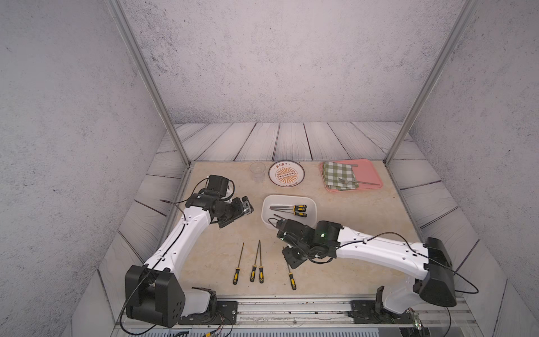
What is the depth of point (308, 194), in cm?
109.3
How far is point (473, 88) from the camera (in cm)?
72.5
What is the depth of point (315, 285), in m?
0.814
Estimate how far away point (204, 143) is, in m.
1.177
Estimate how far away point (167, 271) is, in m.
0.417
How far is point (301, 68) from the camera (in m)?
0.888
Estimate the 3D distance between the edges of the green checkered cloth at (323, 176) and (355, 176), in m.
0.176
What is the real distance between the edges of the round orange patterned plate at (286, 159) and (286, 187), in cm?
18.0
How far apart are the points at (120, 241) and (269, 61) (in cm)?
87.4
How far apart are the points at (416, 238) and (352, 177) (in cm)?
40.2
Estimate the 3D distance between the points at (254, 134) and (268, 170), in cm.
20.6
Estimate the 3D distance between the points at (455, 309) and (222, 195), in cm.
91.5
